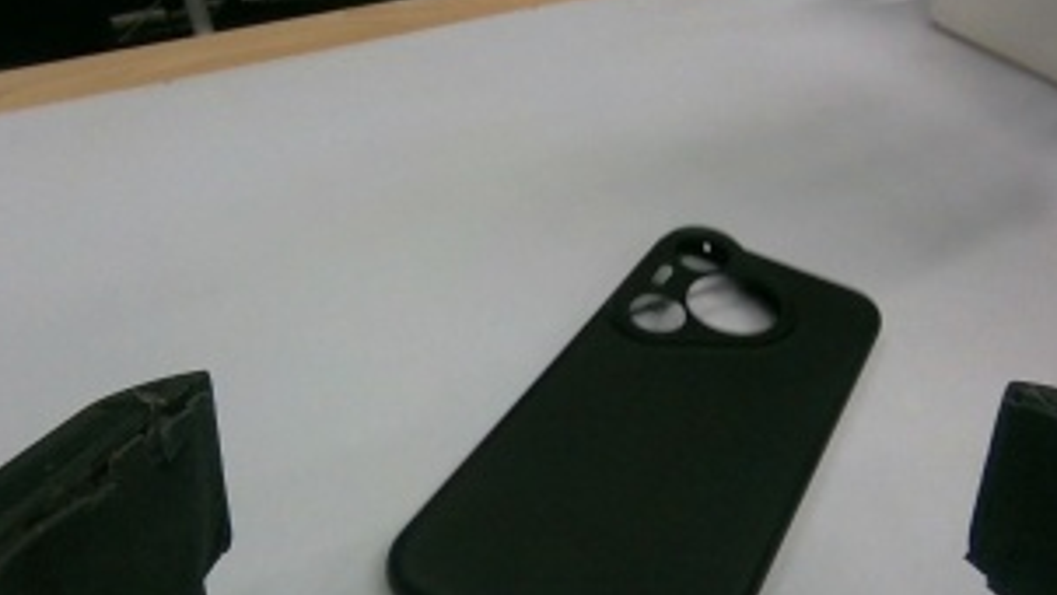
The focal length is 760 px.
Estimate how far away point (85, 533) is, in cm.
6.5
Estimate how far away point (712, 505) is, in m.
0.19
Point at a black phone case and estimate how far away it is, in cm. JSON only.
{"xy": [645, 484], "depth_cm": 19.0}
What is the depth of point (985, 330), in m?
0.25
